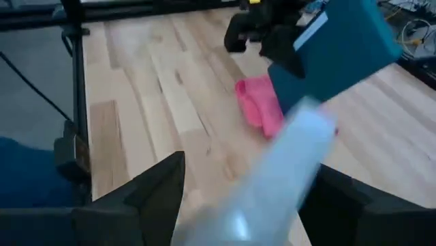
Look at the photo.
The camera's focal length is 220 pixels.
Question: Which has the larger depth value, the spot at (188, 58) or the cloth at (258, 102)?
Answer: the spot at (188, 58)

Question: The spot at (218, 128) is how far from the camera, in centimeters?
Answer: 38.3 centimeters

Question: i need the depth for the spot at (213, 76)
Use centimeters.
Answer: 47.0 centimeters

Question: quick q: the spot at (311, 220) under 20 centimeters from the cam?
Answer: yep

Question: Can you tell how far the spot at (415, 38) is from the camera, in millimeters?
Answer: 2475 millimeters

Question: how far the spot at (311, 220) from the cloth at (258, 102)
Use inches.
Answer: 12.3 inches

